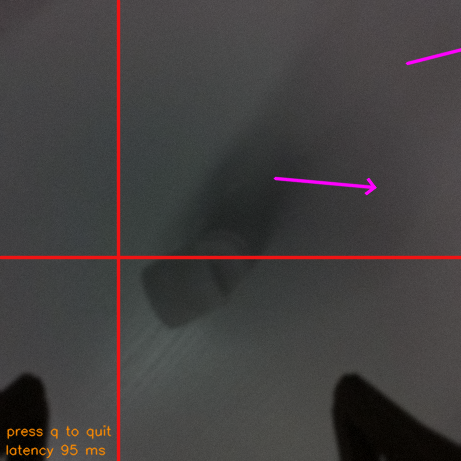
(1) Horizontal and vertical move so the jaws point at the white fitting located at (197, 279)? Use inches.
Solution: left 0.1, then up 0.2
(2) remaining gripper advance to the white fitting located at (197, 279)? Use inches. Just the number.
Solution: 2.3
